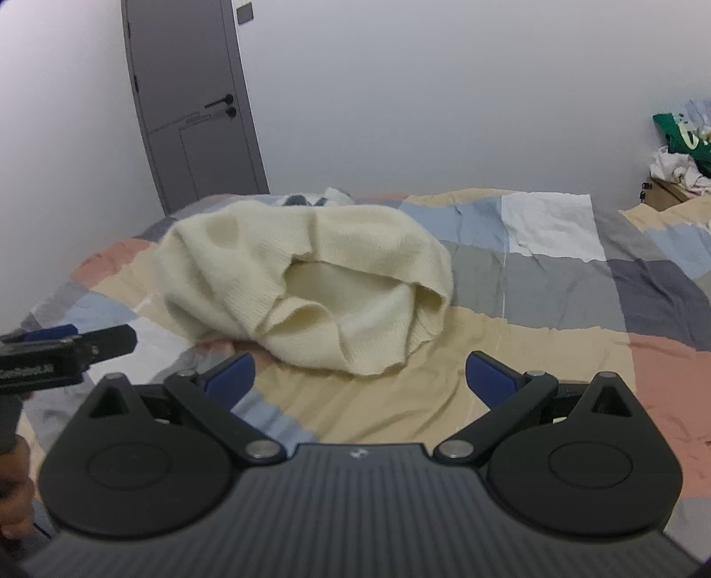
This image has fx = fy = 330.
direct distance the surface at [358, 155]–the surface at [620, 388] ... 1.49m
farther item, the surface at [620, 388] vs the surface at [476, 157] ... the surface at [476, 157]
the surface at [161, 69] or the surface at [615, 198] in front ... the surface at [615, 198]
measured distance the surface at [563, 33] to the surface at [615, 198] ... 0.70m
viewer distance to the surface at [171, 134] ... 1.69m
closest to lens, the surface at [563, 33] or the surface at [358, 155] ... the surface at [563, 33]
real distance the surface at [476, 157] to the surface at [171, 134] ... 1.78m
